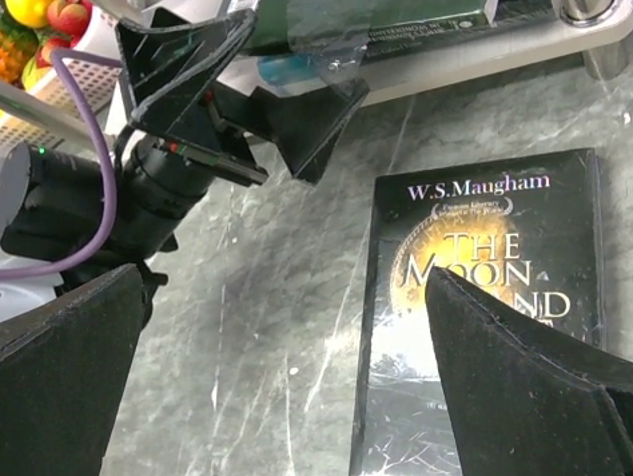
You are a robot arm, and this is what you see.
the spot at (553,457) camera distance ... 0.08 m
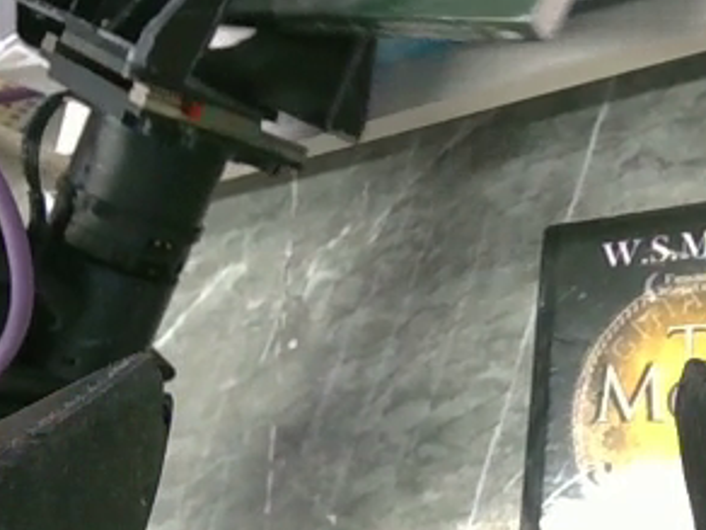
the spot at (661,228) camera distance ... 0.36 m
